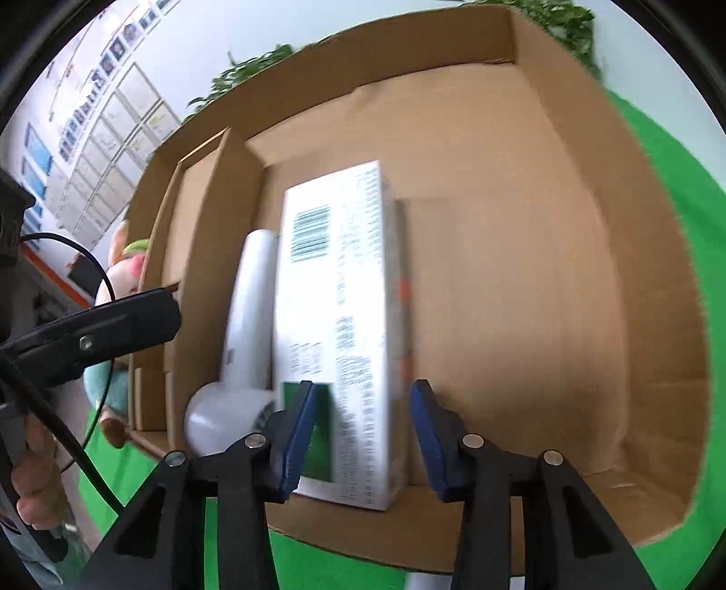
What's the straight distance from the hair dryer located at 247,336 over to the box floor located at 522,295?
(1) 14.9 centimeters
(2) 7.7 centimeters
1

Estimate the camera's range to point 548,203.
(1) 6.3 centimeters
(2) 27.4 centimeters
(3) 13.2 centimeters
3

does point 479,285 sit further than 20 centimeters away from the lens
(1) No
(2) Yes
1

Could you check if point 594,267 is closer to the camera than 30 centimeters?
(1) Yes
(2) No
1

